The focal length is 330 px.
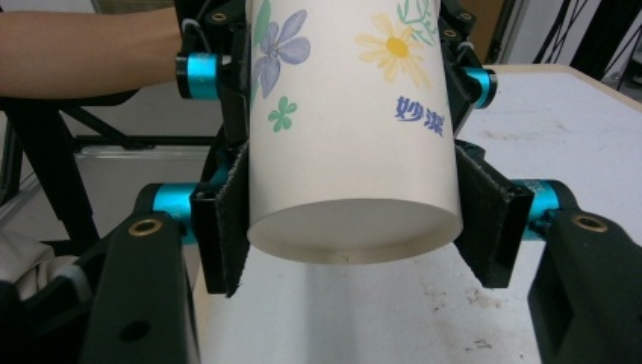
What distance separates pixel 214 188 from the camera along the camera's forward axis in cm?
8.0

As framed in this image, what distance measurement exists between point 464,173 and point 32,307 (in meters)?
0.10

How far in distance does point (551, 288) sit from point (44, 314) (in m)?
0.10

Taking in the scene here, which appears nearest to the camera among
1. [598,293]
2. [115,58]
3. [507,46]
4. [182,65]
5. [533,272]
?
[598,293]

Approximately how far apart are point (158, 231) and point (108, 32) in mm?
305

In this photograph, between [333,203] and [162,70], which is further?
[162,70]

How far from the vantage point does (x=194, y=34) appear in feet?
0.39

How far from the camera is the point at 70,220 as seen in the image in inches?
21.52

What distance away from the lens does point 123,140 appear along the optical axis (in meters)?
1.46

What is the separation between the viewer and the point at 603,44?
1145mm

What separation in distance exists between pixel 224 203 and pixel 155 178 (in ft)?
4.70

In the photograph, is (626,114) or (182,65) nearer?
(182,65)

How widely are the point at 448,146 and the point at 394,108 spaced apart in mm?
21

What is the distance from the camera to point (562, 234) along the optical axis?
6.9cm

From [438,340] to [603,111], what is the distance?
1.371 feet

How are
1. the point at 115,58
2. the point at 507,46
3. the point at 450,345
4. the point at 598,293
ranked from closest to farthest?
1. the point at 598,293
2. the point at 450,345
3. the point at 115,58
4. the point at 507,46

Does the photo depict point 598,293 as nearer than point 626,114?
Yes

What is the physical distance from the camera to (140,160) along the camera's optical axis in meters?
1.45

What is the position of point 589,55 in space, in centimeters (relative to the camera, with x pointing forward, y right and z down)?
(118.3, 97.9, -46.1)

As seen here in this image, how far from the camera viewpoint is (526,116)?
0.41 meters

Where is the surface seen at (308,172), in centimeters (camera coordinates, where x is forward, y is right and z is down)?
(7.3, -0.3, -0.2)

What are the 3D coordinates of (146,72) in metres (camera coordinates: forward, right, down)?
(0.299, -0.159, -0.101)

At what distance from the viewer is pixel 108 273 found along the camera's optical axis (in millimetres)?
59
